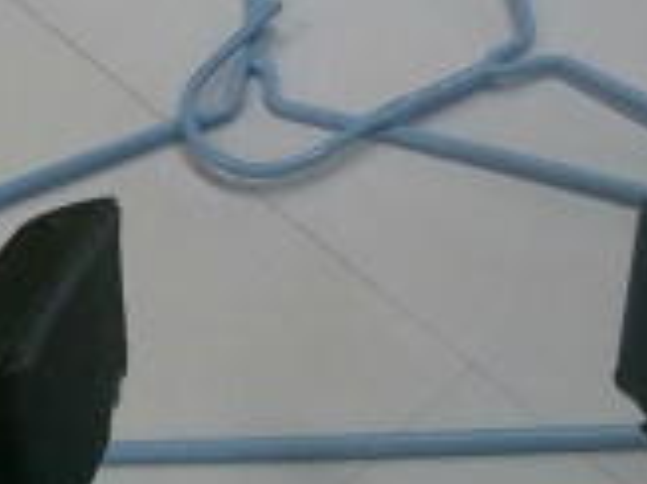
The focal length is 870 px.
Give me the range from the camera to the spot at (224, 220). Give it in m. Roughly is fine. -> 0.22
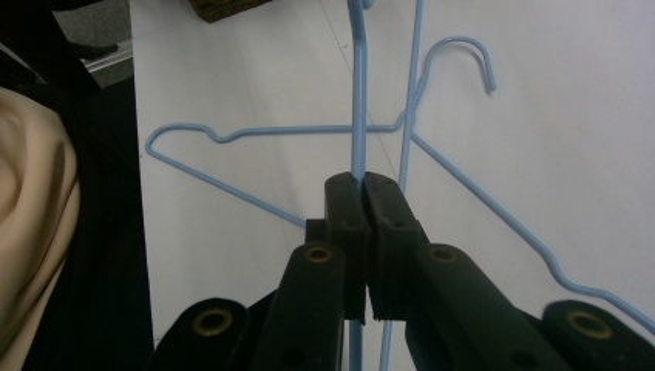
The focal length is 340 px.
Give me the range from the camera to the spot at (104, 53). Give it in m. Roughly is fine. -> 1.22
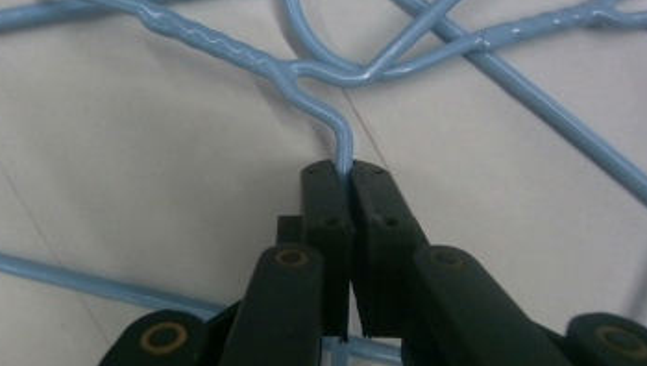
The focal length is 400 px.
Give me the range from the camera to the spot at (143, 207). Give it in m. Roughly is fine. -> 0.11
